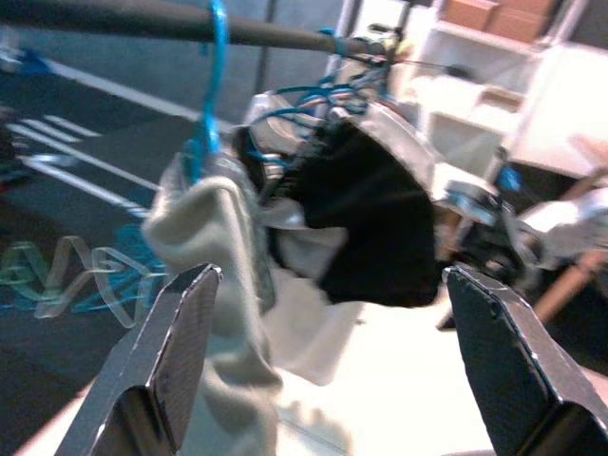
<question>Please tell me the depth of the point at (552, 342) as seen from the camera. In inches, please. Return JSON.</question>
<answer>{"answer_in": 2.9}</answer>
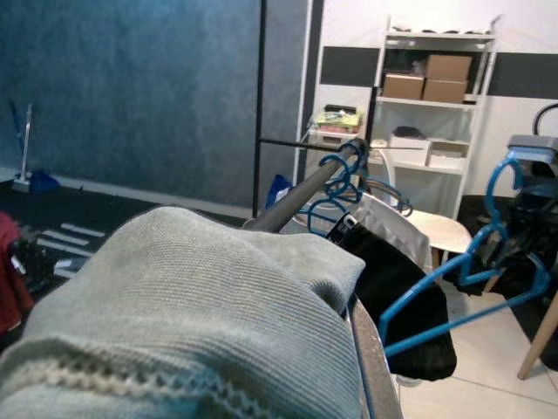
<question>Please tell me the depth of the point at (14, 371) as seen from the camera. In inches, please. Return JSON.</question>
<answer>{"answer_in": 3.2}</answer>
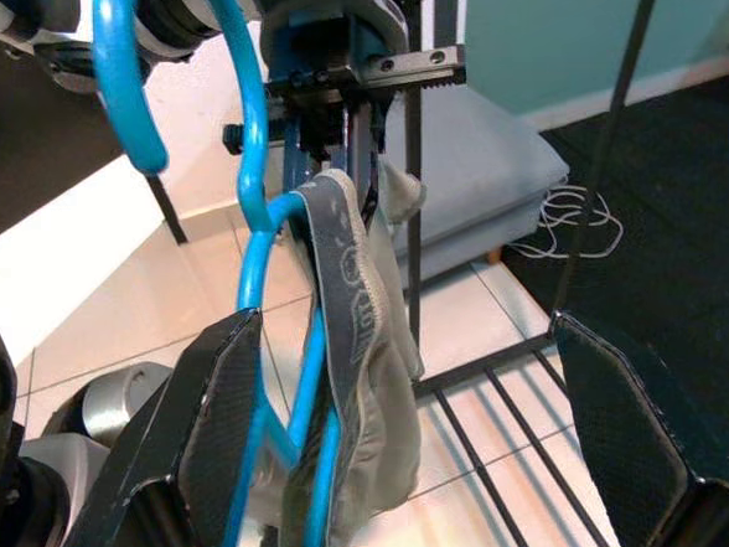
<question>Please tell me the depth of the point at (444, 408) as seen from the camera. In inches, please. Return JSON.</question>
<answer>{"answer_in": 36.7}</answer>
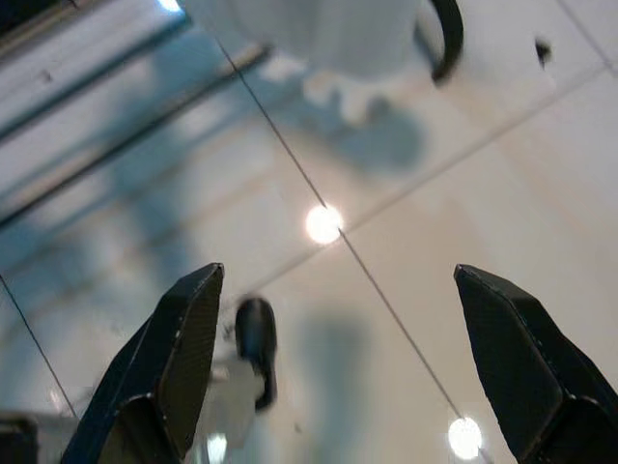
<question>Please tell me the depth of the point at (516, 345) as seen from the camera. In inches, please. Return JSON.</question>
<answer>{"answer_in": 3.2}</answer>
